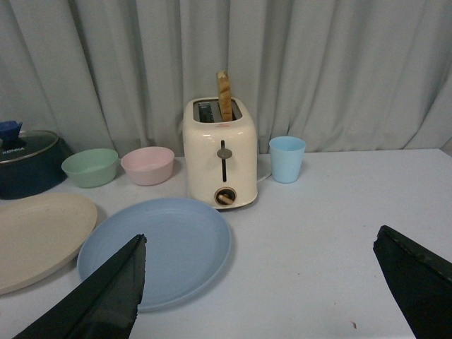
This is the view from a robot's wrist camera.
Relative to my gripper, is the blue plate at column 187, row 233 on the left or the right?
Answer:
Left
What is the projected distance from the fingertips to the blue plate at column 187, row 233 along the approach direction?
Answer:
287 mm
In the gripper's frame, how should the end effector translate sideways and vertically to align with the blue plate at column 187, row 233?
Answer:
75 mm left and 259 mm down
